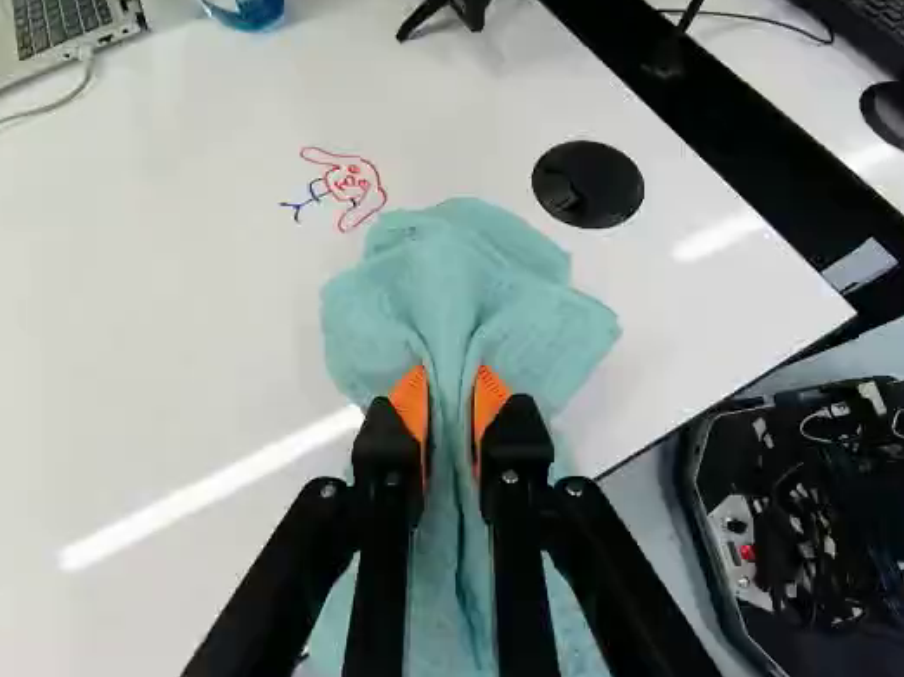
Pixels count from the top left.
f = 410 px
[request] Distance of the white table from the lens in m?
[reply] It's 0.301 m away.
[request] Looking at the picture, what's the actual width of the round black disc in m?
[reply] I'd estimate 0.088 m.
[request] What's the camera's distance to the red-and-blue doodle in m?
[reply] Estimated at 0.341 m.
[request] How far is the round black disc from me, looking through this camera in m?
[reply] About 0.330 m.
